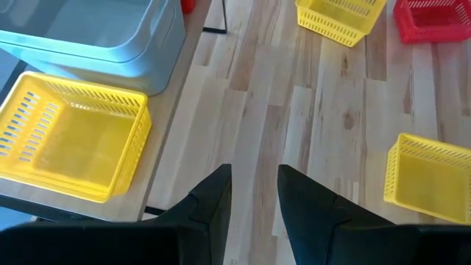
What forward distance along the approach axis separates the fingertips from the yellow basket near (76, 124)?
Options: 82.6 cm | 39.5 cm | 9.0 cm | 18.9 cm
18.9 cm
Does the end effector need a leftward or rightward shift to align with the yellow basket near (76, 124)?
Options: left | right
left
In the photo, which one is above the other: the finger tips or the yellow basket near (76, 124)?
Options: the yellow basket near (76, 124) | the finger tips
the yellow basket near (76, 124)
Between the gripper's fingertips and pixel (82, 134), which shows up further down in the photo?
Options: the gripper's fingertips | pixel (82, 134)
the gripper's fingertips
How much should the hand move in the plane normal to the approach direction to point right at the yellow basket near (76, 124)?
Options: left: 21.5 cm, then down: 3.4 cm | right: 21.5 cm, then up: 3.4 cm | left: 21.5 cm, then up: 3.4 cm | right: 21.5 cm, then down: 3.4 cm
left: 21.5 cm, then down: 3.4 cm
